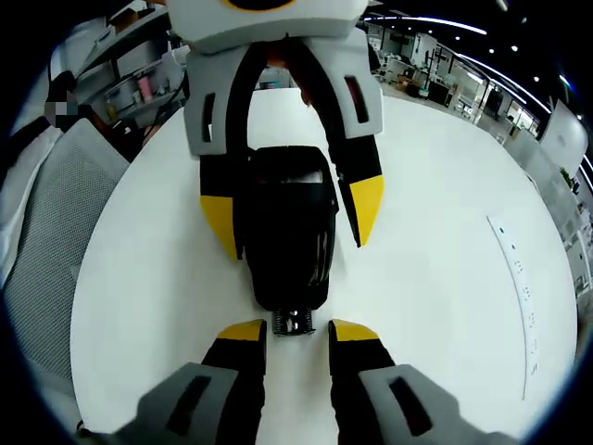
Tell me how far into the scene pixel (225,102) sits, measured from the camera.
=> 2.9 in
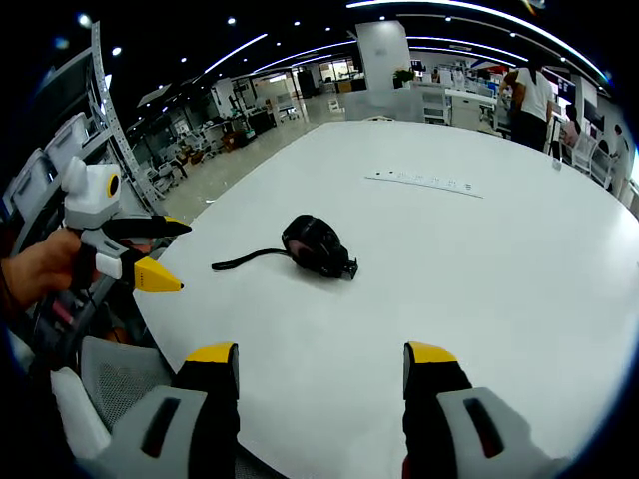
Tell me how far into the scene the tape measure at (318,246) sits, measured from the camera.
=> 10.8 in
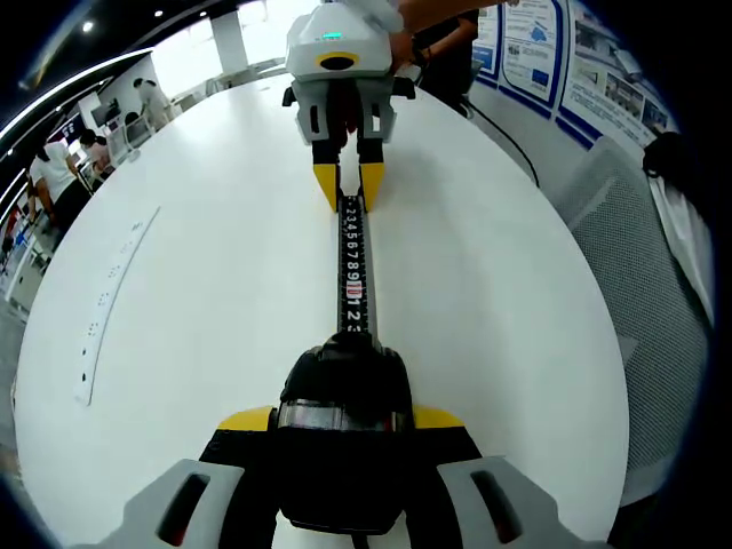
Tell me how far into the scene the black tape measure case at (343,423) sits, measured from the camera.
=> 2.8 in
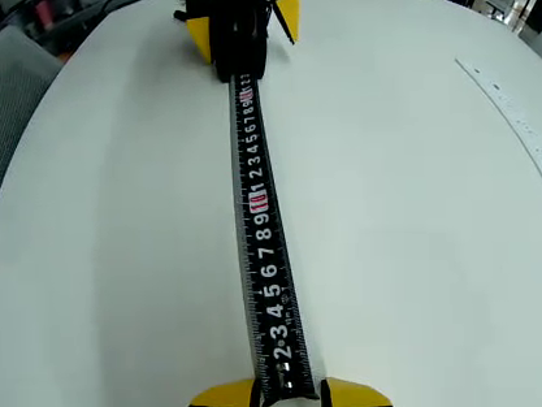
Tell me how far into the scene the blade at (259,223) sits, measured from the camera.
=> 5.8 in
